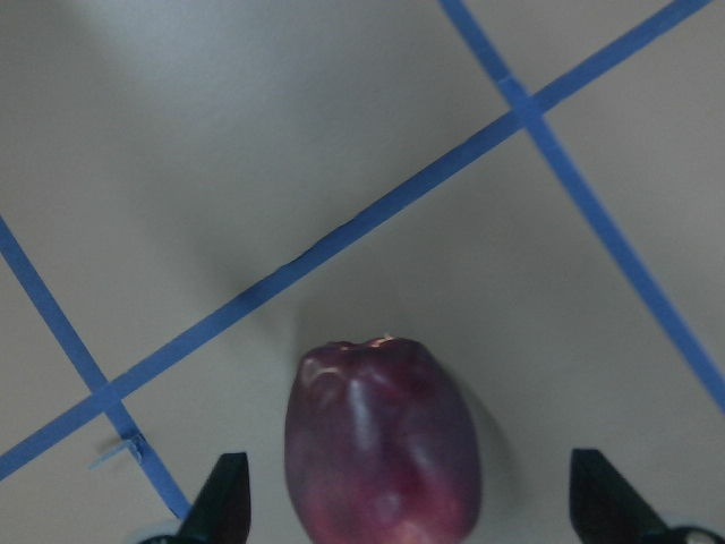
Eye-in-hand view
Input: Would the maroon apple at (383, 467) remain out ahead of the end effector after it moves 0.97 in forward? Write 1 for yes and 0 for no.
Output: 1
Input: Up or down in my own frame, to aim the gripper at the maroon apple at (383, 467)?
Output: down
